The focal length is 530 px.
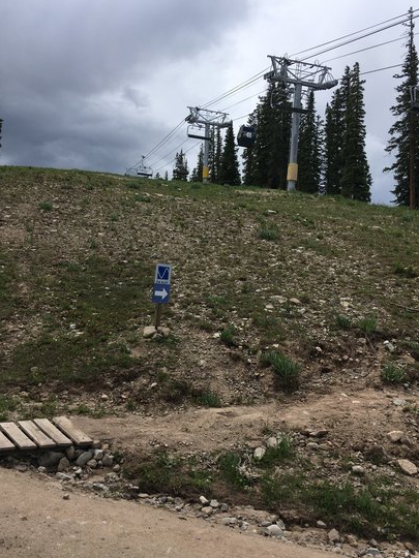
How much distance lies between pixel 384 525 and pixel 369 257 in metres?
10.3

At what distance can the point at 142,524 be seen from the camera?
490 cm

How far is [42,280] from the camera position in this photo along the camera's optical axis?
1168 cm

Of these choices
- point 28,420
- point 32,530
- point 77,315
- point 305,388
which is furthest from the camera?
point 77,315

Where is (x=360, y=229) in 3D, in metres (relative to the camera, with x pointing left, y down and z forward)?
(-5.11, -1.66, 18.01)

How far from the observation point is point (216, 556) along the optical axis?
4.42 meters

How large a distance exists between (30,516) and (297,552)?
95.2 inches

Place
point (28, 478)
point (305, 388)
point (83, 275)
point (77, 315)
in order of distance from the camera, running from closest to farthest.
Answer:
point (28, 478), point (305, 388), point (77, 315), point (83, 275)

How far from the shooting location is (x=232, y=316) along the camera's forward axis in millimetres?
10327

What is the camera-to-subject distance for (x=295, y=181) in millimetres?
34810

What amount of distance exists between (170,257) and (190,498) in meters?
8.69

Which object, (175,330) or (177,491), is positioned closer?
(177,491)

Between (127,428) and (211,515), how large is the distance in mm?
1936

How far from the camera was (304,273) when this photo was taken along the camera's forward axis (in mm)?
13061

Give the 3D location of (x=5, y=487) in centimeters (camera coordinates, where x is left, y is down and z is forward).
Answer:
(204, 209, 534)

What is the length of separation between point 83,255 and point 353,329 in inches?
274

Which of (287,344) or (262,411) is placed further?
(287,344)

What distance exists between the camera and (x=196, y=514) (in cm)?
535

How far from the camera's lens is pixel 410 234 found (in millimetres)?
18324

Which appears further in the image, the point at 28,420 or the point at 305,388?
the point at 305,388

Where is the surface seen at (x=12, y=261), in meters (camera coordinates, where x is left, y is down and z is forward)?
(4.61, -0.40, 12.62)

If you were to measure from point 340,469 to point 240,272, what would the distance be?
707 cm

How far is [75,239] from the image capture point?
14647mm
